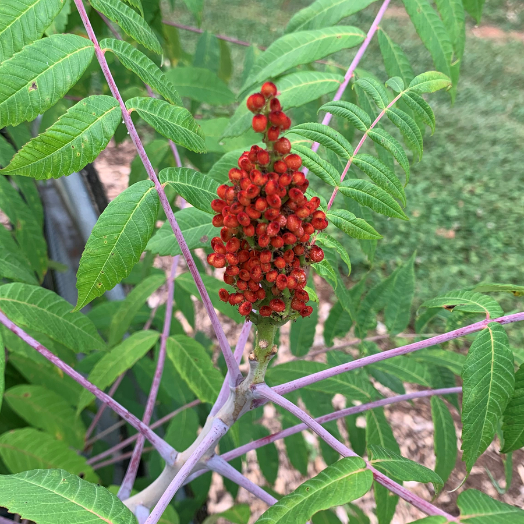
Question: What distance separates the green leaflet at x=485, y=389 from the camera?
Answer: Roughly 320 millimetres.

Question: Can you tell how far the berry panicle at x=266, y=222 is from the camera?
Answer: Its depth is about 280 millimetres.

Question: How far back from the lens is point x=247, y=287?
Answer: About 293 millimetres from the camera.

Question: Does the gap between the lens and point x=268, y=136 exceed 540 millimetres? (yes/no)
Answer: No.

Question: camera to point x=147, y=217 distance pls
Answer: Close to 315 millimetres.

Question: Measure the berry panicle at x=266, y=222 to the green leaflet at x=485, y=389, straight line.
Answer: Best guess: 131 millimetres.

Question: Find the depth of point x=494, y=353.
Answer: It's about 326 millimetres away.

